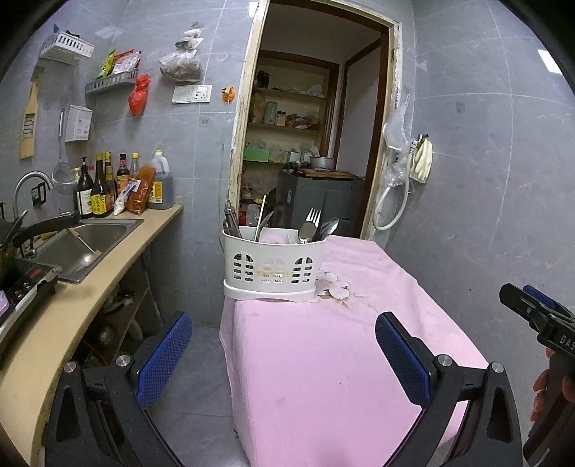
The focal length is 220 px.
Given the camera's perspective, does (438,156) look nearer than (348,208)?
Yes

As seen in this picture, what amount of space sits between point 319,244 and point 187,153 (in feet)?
2.48

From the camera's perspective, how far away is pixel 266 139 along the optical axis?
6.658 feet

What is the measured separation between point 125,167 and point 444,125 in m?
1.41

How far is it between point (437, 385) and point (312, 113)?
95.55 inches

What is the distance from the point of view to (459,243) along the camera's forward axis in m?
0.65

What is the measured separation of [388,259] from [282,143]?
1.83 metres

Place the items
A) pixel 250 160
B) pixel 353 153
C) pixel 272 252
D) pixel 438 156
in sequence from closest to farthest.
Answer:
pixel 272 252
pixel 438 156
pixel 353 153
pixel 250 160

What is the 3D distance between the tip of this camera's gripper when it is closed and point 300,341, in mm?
235

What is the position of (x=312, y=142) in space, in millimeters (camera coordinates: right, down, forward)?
(295, -1132, 2101)

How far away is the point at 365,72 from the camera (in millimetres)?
1250

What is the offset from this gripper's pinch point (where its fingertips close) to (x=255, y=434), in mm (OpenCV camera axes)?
(-32, 173, 55)

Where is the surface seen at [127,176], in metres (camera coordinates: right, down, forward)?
(-0.689, -0.326, 0.749)

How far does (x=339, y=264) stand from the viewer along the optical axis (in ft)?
1.95

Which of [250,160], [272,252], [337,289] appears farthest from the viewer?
[250,160]

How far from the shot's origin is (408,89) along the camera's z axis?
2.542 ft

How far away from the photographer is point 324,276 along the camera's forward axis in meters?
0.52

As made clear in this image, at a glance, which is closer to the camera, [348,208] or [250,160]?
[348,208]

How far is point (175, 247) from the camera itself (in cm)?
98.4

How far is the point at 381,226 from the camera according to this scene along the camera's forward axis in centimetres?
109.9

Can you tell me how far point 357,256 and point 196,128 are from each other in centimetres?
80.3

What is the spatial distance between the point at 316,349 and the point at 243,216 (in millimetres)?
1611

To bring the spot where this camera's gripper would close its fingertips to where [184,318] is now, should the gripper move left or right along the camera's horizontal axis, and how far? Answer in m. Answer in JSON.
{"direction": "left", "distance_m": 0.050}

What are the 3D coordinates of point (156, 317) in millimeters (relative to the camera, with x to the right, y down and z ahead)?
(-689, 360, 1015)

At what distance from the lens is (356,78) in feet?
4.63

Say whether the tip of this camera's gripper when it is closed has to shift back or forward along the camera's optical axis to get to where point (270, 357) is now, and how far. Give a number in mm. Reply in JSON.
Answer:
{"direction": "forward", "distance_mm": 166}

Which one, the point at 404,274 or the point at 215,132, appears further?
the point at 215,132
